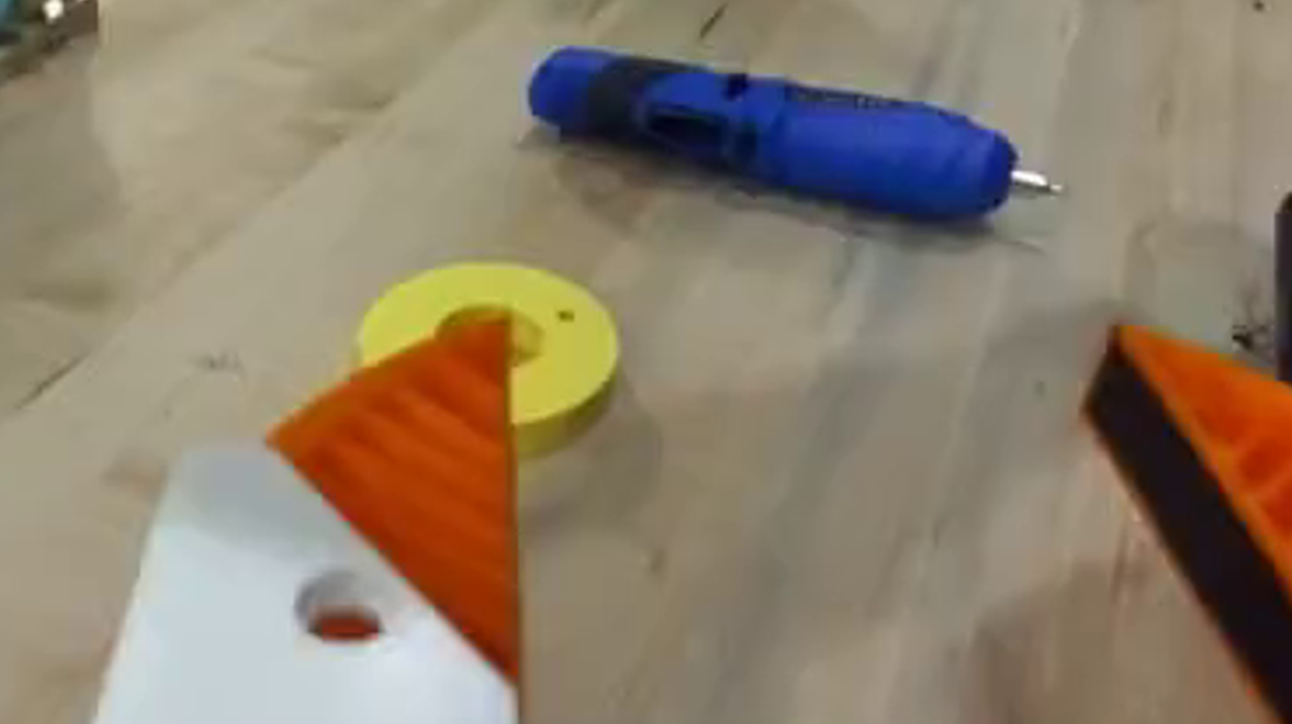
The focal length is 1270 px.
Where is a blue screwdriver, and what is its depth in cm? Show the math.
Location: (880, 155)
Opposite edges: (530, 90), (1060, 186)
Span in pixels = √((1060 - 530)² + (186 - 90)²) = 539 px
Real span ≈ 23.3 cm
Distance from the camera = focal length × real span / span in pixels = 1270 × 23.3 / 539 = 54.9 cm
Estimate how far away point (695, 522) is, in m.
0.388
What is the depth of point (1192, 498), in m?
0.170
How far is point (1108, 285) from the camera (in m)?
0.499
